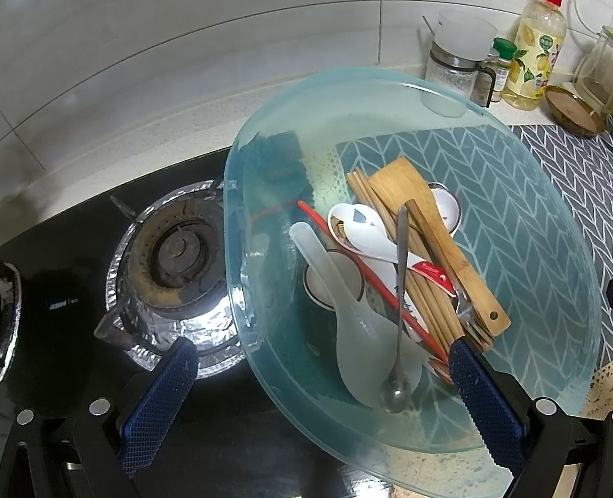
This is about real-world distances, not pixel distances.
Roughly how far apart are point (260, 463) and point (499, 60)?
600 mm

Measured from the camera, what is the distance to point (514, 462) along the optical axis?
0.169 feet

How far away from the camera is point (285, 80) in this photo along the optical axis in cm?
40.9

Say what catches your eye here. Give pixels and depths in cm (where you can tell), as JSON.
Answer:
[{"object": "frosted plastic spoon", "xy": [349, 324], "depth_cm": 23.5}, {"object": "wooden spatula", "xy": [445, 243], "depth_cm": 26.2}, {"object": "metal spoon", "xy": [397, 355], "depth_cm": 22.4}, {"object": "gas stove", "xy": [173, 258], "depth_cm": 27.8}, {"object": "clear blue glass tray", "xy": [551, 233]}]

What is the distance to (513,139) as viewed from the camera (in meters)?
0.221

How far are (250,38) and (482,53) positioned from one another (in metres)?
0.309

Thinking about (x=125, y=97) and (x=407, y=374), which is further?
(x=125, y=97)

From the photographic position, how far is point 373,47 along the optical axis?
38.2cm

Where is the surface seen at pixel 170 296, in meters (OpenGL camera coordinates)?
(-0.123, -0.042, -0.258)

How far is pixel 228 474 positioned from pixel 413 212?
290mm

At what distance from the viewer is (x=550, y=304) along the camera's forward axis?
9.66 inches

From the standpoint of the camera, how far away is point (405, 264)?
25.7 centimetres

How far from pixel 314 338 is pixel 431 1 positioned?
1.551 ft

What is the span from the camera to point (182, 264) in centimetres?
27.4

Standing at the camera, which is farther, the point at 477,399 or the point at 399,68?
the point at 399,68

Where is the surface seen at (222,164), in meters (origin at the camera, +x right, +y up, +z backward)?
(-0.109, 0.108, -0.378)

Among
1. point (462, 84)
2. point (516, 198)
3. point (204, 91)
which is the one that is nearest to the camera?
point (516, 198)

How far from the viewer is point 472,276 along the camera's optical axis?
0.246 metres
